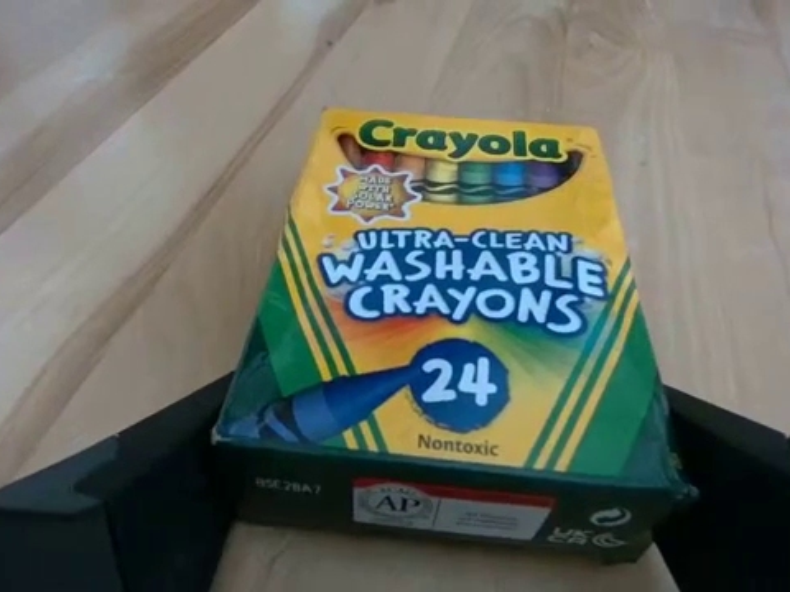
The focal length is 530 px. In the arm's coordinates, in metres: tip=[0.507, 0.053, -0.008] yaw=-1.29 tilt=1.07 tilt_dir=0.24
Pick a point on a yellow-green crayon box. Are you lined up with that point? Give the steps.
Yellow-green crayon box: pixel (445, 410)
Where the gripper would land, going straight down: (427, 389)
Error right in the picture ≈ -0.003 m
Error up in the picture ≈ -0.020 m
Picture right, in the arm's axes = (cos(yaw), sin(yaw)) = (cos(-1.29), sin(-1.29)) = (0.277, -0.961)
Picture up, in the arm's axes = (-sin(yaw), cos(yaw)) = (0.961, 0.277)
Move = error right · picture right + error up · picture up = -0.003 · (0.277, -0.961) + (-0.020) · (0.961, 0.277) = (-0.020, -0.003) m
Target = tip + move = (0.507, 0.053) + (-0.020, -0.003) = (0.487, 0.050) m
Distance to move = √((-0.020)² + (-0.003)²) = 0.02022 m
Lined up (within 0.02 m)? 0.02022 ≥ 0.02, so no
